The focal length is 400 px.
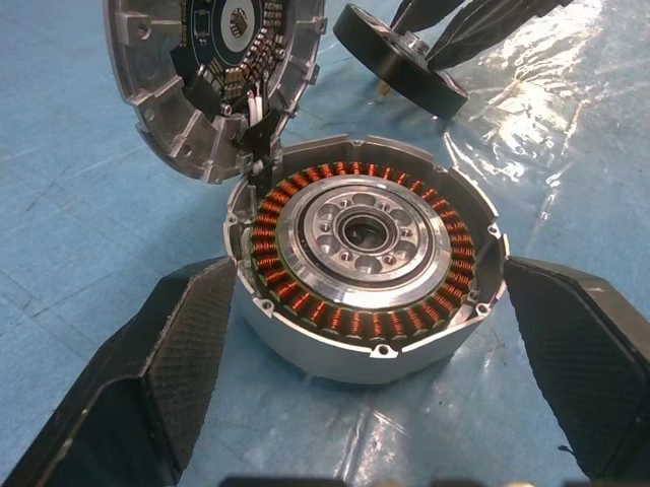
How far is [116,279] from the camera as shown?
14.7 centimetres

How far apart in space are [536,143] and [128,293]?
0.219 m

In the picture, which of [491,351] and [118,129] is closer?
[491,351]

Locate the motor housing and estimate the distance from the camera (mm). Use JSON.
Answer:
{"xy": [365, 264], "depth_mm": 128}

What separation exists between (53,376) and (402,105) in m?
0.210

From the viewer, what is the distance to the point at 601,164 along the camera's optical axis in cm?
21.5

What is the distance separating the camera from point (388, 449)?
0.117m

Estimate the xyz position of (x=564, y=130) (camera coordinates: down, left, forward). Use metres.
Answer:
(-0.068, -0.140, 0.236)

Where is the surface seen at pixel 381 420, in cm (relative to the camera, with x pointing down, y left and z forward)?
(5.4, -1.6, 12.2)

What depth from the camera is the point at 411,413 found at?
124mm

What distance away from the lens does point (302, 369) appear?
0.131 m

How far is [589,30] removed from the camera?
335 mm

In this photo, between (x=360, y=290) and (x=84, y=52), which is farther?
(x=84, y=52)

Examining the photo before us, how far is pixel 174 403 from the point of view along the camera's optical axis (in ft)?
0.216

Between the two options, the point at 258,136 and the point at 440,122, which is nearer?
the point at 258,136

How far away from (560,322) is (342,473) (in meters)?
0.073

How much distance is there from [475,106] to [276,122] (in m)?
0.154

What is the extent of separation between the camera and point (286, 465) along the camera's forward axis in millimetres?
112
